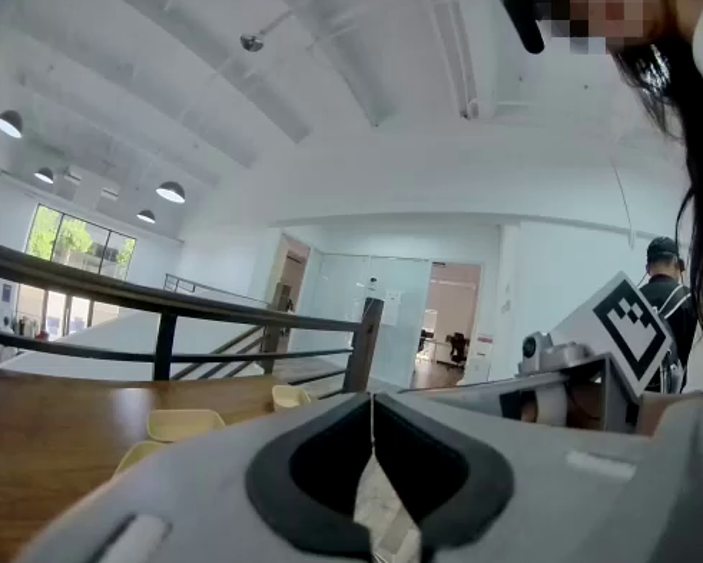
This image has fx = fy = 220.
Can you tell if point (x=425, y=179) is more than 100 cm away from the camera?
yes
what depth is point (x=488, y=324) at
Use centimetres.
Depth: 265.0 cm.
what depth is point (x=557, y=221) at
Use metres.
It's about 1.282 m away.
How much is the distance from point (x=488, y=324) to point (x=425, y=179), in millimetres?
They're about 2131 mm apart.
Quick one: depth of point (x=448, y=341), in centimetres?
Around 507.0 cm.
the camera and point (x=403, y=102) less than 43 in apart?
no
